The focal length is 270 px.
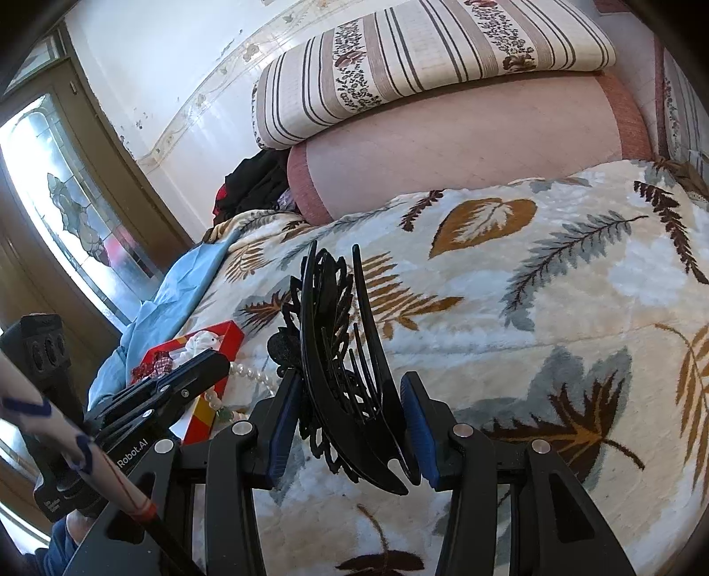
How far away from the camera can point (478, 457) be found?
0.062 meters

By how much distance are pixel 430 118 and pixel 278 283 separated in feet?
1.248

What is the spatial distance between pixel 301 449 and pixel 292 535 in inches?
3.04

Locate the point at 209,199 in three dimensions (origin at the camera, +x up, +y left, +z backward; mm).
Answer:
(492, 648, -1063)

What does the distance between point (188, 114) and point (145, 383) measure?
1112mm

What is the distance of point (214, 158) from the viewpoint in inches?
34.55

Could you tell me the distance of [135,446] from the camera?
8.8cm

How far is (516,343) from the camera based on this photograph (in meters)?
0.181

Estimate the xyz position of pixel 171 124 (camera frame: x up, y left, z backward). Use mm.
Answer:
(774, 760, -774)

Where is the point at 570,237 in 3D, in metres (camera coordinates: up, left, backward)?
(0.073, -0.235, -0.213)

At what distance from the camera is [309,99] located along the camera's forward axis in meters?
0.382

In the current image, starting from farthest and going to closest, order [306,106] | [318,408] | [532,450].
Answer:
[306,106], [318,408], [532,450]

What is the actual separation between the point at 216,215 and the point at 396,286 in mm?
855

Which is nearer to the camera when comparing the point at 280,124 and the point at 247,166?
the point at 280,124

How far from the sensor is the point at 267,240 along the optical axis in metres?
0.585

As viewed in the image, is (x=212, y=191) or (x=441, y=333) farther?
(x=212, y=191)

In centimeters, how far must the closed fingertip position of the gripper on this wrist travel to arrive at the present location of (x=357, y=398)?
2.7

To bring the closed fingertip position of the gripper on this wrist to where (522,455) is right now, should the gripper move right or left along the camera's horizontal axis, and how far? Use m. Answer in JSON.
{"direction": "right", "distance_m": 0.052}

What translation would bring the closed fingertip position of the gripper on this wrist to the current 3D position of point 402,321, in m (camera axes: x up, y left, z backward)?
(0.022, -0.047, -0.119)

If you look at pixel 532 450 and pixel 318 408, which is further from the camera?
pixel 318 408

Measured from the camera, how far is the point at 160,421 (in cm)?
10.8

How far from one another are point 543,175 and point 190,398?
1.759ft

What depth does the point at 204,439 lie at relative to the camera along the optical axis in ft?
0.794

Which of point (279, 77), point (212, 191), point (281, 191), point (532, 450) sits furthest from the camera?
point (212, 191)

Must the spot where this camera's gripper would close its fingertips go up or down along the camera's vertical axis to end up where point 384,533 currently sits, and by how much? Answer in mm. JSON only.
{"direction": "down", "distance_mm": 109}

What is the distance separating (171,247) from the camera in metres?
1.101

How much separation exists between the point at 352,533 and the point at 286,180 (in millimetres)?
729
